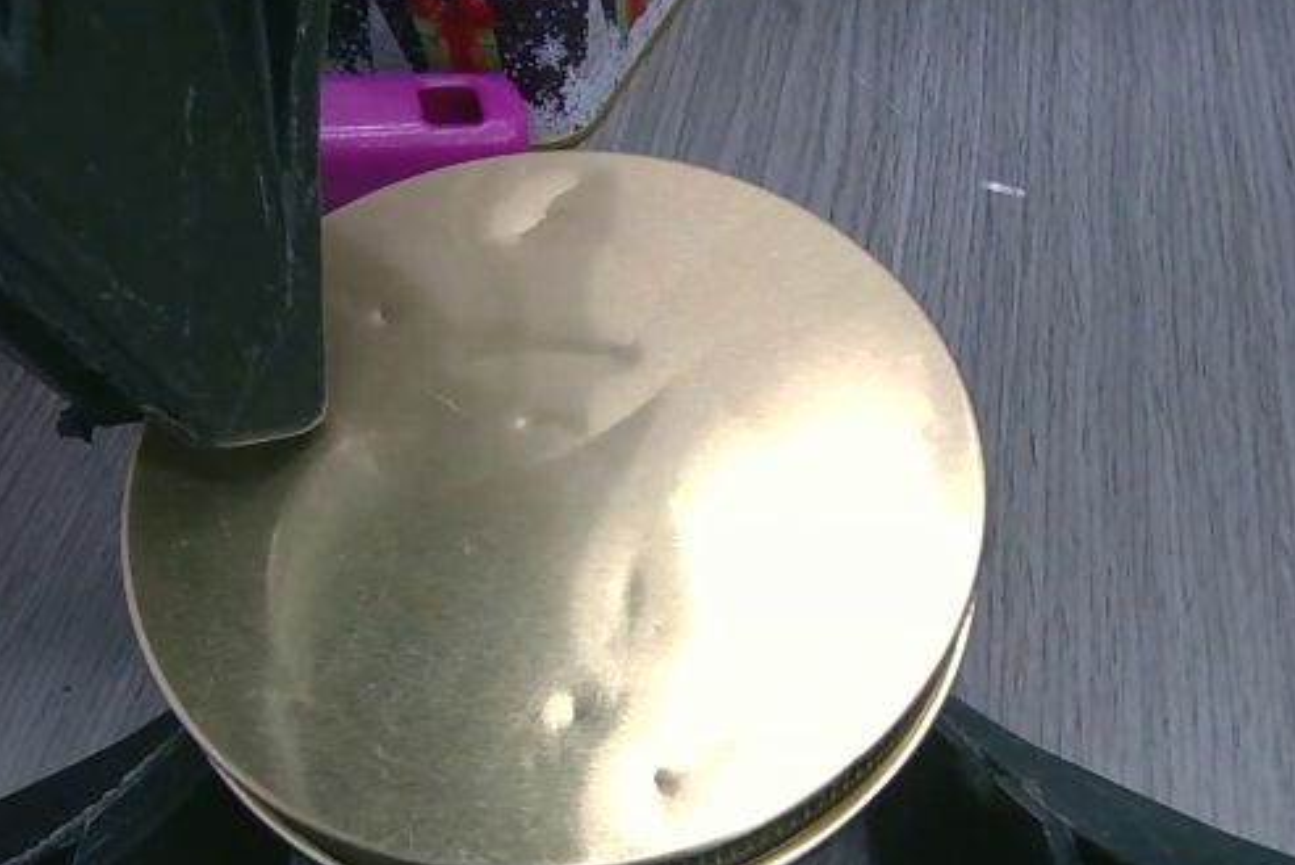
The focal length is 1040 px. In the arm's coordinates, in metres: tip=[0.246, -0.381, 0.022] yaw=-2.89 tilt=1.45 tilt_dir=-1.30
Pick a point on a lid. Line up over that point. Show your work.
Lid: pixel (605, 569)
Spot straight below the gripper: (588, 686)
Error right in the image ≈ 0.010 m
Error up in the image ≈ -0.017 m (measured parallel to the ground, though from here the point appears above the landing spot)
Image right, in the arm's axes = (cos(yaw), sin(yaw)) = (cos(-2.89), sin(-2.89)) = (-0.969, -0.249)
Image up, in the arm's axes = (-sin(yaw), cos(yaw)) = (0.249, -0.969)
Move = error right * image right + error up * image up = 0.010 * (-0.969, -0.249) + (-0.017) * (0.249, -0.969) = (-0.014, 0.014) m
New position = tip + move = (0.246, -0.381) + (-0.014, 0.014) = (0.232, -0.367) m
Distance to move = sqrt((-0.014)^2 + 0.014^2) = 0.01980 m
Already lined up (within 0.02 m)? 0.01980 < 0.02, so yes
